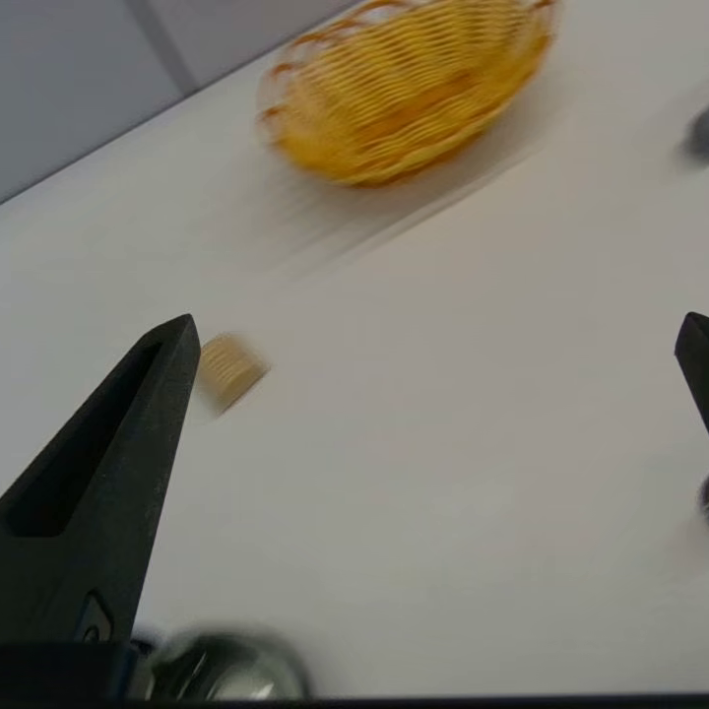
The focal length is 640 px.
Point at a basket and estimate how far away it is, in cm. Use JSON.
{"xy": [391, 85], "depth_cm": 39.6}
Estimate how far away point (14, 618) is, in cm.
6.3
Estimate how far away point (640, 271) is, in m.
0.343
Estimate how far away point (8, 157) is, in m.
0.421
